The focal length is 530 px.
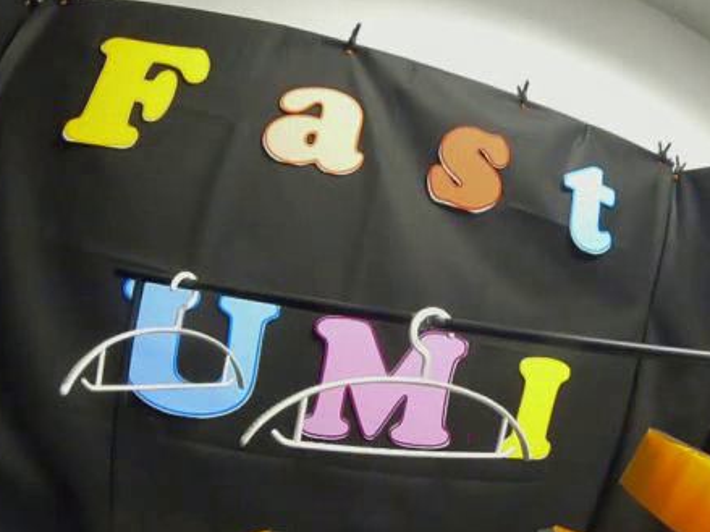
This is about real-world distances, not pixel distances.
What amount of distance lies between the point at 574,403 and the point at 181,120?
125.7 cm

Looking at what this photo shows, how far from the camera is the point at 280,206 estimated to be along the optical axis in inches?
44.78

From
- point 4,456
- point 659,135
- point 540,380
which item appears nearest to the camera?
point 4,456

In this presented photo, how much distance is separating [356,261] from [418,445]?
0.495m

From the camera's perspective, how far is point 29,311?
0.965m

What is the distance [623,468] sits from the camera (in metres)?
1.191

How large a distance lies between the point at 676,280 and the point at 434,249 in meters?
0.663

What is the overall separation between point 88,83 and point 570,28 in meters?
1.710

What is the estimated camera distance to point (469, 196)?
1.247m

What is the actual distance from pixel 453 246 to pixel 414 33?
32.21 inches

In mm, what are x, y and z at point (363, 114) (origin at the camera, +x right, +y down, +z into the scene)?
(13, -426, 1226)

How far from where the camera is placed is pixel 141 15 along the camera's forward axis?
1133 millimetres

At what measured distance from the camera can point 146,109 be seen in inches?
42.93

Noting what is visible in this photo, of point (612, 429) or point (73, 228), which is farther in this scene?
point (612, 429)

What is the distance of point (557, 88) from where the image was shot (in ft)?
5.079

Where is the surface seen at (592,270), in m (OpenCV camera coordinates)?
(0.636, 0.009, 1.284)

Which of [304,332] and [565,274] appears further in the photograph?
[565,274]

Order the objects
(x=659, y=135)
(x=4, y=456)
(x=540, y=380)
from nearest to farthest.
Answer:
1. (x=4, y=456)
2. (x=540, y=380)
3. (x=659, y=135)

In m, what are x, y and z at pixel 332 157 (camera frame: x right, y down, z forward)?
(-0.056, -0.288, 1.186)

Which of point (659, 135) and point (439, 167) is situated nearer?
point (439, 167)

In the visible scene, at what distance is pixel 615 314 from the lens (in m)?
1.279

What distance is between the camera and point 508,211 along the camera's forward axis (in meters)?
1.265

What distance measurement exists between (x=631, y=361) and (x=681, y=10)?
6.300 ft
